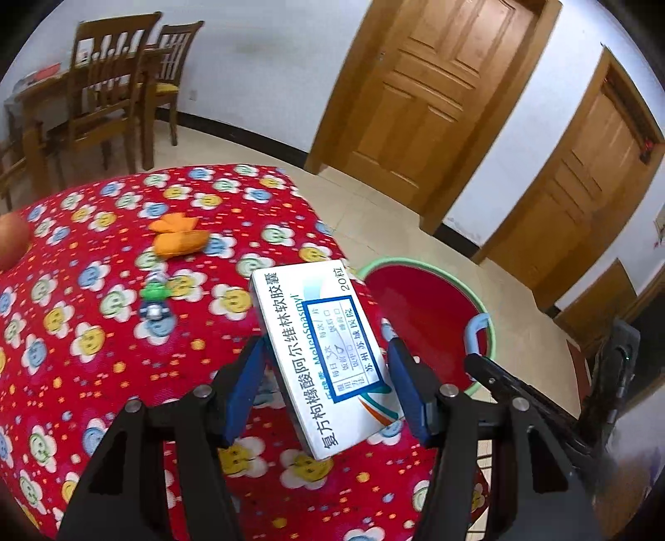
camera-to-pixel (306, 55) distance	112cm
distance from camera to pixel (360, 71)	120cm
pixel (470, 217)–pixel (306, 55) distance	147cm
